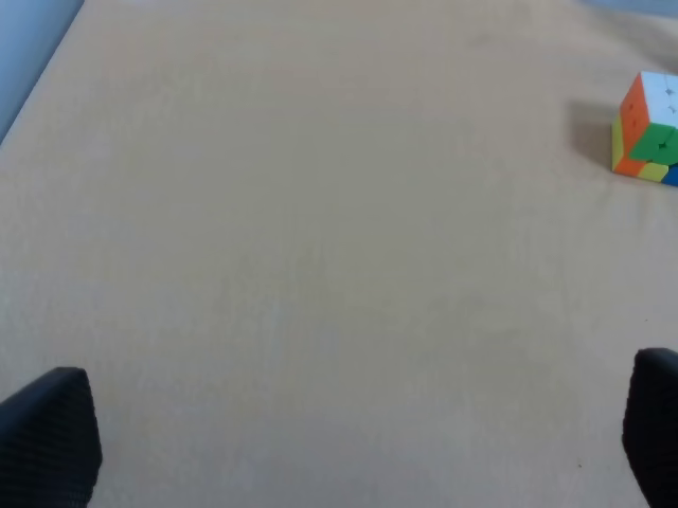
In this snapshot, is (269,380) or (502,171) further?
(502,171)

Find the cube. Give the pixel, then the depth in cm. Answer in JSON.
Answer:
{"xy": [649, 129], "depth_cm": 44.6}

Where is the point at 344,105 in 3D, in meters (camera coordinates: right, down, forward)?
(0.002, -0.117, 0.506)

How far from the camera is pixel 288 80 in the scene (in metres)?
0.516

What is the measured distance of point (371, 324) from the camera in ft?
1.304

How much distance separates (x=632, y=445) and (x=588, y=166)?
1.337 ft

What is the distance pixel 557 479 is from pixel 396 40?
1.224 ft

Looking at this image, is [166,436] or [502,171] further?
[502,171]

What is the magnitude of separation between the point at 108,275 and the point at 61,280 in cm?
2.7

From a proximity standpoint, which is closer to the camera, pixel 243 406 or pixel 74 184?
pixel 243 406

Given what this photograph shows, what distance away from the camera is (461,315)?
1.334 ft

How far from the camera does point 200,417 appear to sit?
354mm

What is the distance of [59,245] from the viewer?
0.410 metres

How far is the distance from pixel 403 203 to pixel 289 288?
0.107 metres

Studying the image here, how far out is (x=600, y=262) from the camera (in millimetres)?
440

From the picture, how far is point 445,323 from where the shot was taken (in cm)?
40.3

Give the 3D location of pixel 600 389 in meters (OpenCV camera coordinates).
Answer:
(0.153, 0.080, 0.386)

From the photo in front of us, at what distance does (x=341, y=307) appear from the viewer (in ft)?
1.319
